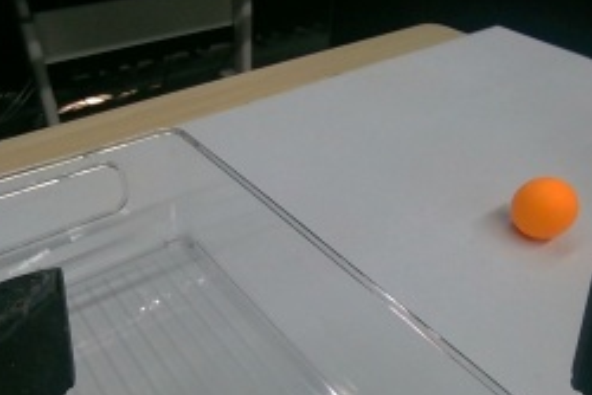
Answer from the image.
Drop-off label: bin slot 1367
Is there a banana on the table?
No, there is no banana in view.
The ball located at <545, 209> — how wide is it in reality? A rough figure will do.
Approximately 4 cm.
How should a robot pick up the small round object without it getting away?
Close the gripper gently around its middle so it doesn't roll off.
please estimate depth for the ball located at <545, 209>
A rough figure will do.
The ball located at <545, 209> sits about 32 cm away.
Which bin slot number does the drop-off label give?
Slot 1367
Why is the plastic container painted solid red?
It isn't; it's clear.
